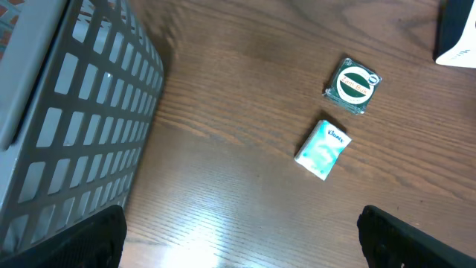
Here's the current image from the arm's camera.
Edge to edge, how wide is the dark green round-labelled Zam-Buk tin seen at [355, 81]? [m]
Around 0.063 metres across.
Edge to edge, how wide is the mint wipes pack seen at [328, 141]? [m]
Around 0.049 metres across.
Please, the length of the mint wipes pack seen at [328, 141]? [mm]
My estimate is 72 millimetres.
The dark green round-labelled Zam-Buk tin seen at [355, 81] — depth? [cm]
Maybe 35.8 centimetres.
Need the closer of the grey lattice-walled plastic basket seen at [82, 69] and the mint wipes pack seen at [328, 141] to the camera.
It's the grey lattice-walled plastic basket.
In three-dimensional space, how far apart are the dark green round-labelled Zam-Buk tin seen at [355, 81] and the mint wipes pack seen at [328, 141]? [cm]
approx 10.0 centimetres
